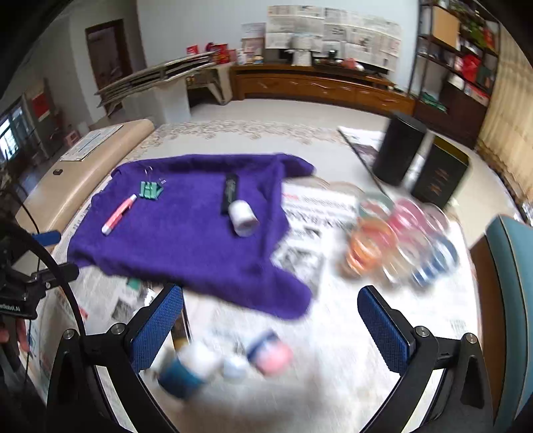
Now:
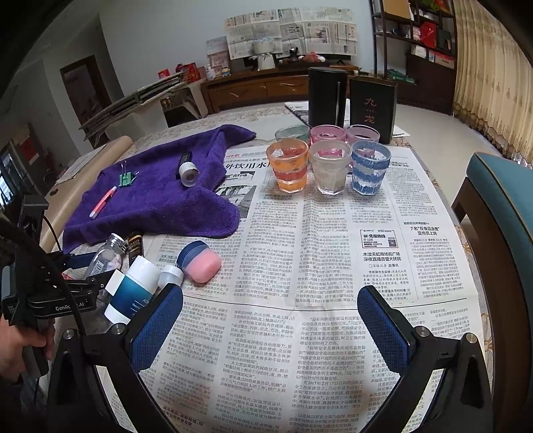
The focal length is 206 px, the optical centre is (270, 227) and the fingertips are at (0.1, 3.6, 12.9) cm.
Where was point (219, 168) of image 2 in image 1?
[285, 225]
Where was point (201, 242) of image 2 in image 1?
[271, 331]
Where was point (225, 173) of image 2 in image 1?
[287, 228]
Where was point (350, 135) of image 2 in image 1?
[426, 221]
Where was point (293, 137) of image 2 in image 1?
[379, 217]
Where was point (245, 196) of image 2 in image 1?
[314, 270]
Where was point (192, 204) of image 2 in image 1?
[260, 283]
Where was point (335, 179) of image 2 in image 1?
[407, 274]
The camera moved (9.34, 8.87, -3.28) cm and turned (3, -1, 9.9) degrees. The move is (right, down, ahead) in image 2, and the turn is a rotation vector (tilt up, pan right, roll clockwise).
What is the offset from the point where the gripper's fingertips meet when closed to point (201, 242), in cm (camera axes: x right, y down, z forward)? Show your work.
Same point in image 1: (271, 331)
Lens distortion: too large to triangulate
Depth by eye ≈ 19.6 cm
Right of the camera ≈ -6.9 cm
Down from the camera ≈ 1.5 cm
From the fingertips = (right, down, depth) − fingertips = (-6.9, 1.5, 19.6) − (0.1, 3.6, 12.9) = (-7.0, -2.1, 6.7) cm
Would the fingertips close on that exact spot? no
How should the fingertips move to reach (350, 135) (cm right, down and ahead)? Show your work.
Same point in image 1: (426, 221)
Lens distortion: too large to triangulate
Depth by eye ≈ 22.3 cm
Right of the camera ≈ 10.0 cm
Down from the camera ≈ -11.4 cm
From the fingertips = (right, down, depth) − fingertips = (10.0, -11.4, 22.3) − (0.1, 3.6, 12.9) = (9.9, -15.0, 9.4) cm
Would the fingertips close on that exact spot? no
